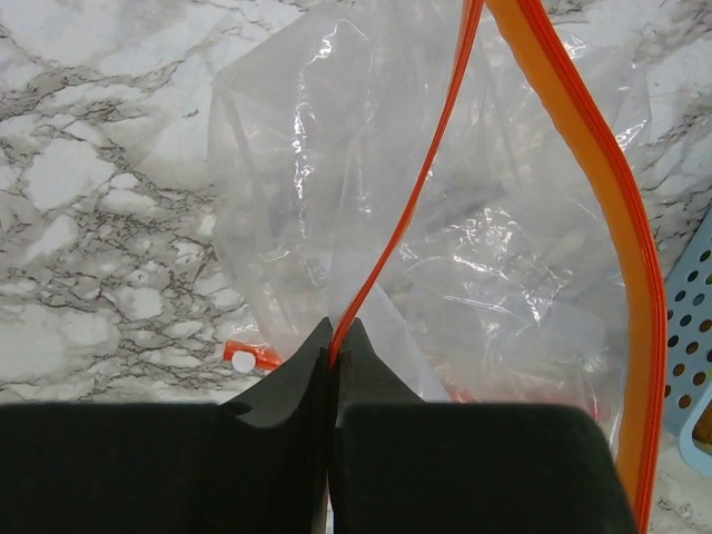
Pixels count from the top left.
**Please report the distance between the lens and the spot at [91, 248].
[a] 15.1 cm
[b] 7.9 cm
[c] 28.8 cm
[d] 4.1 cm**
c

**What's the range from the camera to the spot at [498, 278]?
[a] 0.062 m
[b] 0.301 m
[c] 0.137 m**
b

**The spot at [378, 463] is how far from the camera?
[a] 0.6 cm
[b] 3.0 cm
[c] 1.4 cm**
b

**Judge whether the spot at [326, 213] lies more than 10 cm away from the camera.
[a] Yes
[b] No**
a

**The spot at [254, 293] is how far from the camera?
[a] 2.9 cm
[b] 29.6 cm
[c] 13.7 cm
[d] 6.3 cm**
b

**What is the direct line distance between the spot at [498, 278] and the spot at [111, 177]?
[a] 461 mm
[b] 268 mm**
b

